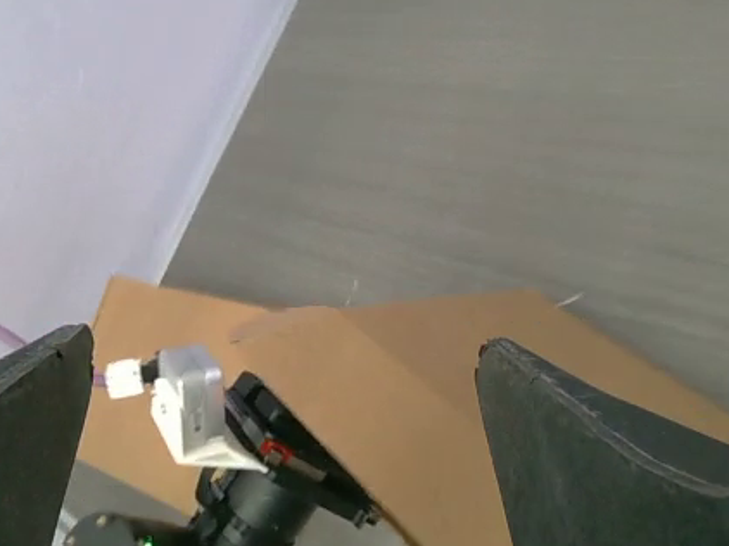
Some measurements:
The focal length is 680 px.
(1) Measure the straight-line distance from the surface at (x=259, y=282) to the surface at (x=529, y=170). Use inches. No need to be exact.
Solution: 11
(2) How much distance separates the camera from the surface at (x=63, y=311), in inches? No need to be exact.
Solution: 29
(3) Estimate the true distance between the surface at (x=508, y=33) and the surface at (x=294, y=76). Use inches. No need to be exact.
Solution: 10
